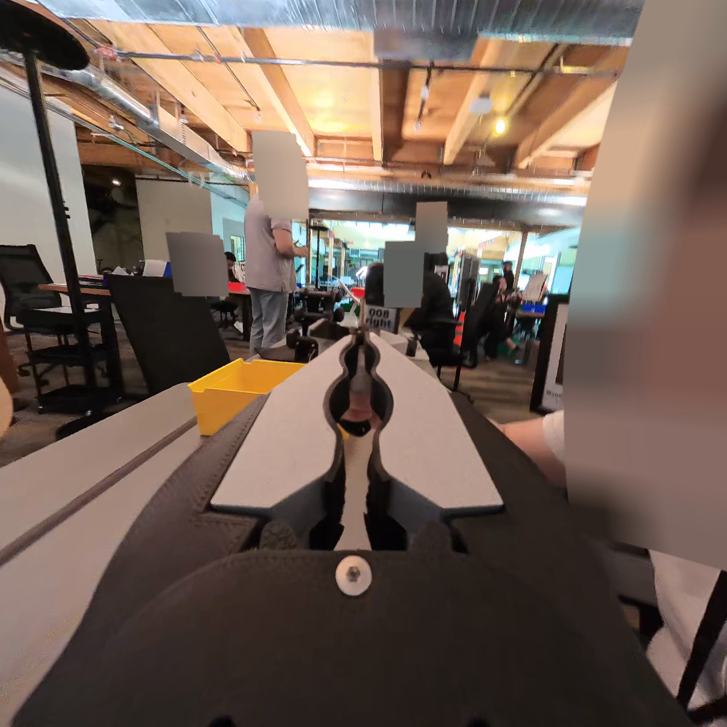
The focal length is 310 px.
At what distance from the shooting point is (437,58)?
2.178m

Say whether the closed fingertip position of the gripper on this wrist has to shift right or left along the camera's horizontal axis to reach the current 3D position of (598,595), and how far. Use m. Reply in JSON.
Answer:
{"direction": "right", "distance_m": 0.040}

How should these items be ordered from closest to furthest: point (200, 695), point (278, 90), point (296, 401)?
point (200, 695)
point (296, 401)
point (278, 90)

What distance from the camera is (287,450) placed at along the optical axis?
0.077 m

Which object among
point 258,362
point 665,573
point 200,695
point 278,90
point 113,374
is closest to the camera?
point 200,695

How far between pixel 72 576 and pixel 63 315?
222.3cm

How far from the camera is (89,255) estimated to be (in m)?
4.864

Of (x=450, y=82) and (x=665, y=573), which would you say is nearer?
(x=665, y=573)

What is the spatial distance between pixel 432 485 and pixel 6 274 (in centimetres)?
363.8

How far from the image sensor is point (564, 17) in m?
1.819

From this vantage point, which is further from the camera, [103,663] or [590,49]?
[590,49]

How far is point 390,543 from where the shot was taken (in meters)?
0.371

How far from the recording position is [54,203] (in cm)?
144.8

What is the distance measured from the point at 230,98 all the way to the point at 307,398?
6265 mm

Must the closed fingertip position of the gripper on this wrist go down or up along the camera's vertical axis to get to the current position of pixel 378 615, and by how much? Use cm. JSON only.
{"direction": "down", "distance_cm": 5.2}

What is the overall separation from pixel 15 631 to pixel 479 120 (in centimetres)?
620.2

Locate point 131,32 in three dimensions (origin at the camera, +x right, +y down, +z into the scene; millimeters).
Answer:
(-2332, -3329, 3067)

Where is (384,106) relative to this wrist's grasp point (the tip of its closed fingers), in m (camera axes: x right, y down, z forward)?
(0.310, -3.700, 4.264)

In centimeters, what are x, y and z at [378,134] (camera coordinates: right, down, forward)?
(22.3, -333.1, 443.1)

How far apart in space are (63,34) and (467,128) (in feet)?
14.315

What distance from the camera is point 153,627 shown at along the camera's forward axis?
0.045 meters

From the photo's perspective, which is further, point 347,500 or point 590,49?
point 590,49

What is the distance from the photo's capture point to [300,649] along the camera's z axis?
43mm

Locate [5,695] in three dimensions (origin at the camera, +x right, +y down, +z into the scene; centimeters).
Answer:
(-25.5, 23.6, 21.7)

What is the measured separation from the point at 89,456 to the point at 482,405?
9.016 feet

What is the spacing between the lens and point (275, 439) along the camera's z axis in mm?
80

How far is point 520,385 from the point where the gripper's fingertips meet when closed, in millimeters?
3779
